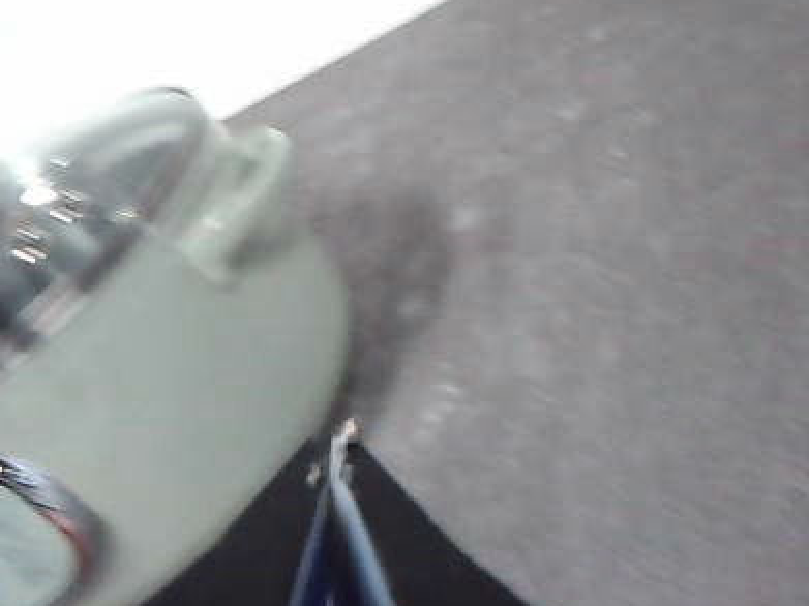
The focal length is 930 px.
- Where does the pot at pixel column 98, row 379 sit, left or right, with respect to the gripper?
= left
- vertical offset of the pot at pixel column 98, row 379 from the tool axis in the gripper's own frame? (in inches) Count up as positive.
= -3.1
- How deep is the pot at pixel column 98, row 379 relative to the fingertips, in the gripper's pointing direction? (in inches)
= 7.2
